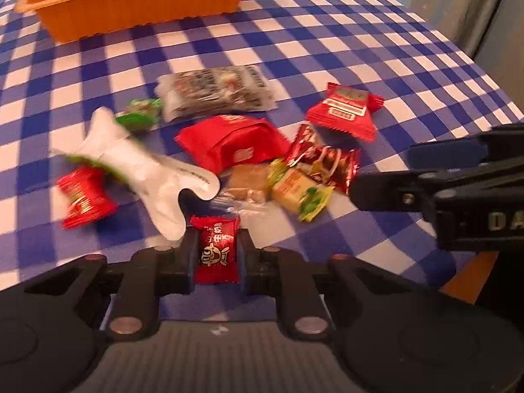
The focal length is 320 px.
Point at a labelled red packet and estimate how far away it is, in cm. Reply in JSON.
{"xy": [344, 111], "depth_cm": 21.3}
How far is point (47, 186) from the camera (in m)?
0.20
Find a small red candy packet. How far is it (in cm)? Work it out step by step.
Position in the image: (218, 250)
Edges: (215, 216), (215, 284)
Apparent size = 284 − 216 = 68 px
True size ≈ 3.1 cm
Distance = focal length × true size ÷ apparent size = 320 × 3.1 ÷ 68 = 14.6 cm
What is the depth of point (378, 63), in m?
0.30
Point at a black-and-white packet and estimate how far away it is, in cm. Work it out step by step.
Position in the image: (214, 93)
Edges: (159, 98), (271, 86)
Apparent size = √((271 − 159)² + (98 − 86)²) = 113 px
True size ≈ 8.5 cm
Distance = focal length × true size ÷ apparent size = 320 × 8.5 ÷ 113 = 24.1 cm
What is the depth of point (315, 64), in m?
0.29
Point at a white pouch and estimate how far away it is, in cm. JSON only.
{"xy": [142, 161], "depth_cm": 18.2}
